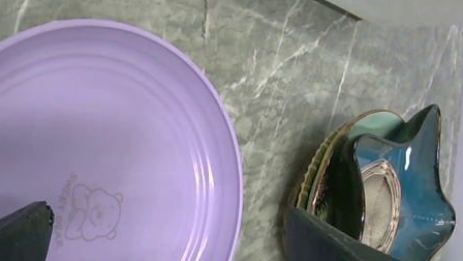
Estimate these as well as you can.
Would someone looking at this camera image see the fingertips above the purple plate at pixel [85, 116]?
no
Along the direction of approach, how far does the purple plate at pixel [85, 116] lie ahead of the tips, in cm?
8.2 cm
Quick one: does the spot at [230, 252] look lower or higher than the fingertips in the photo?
lower
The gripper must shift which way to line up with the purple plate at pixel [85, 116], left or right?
left
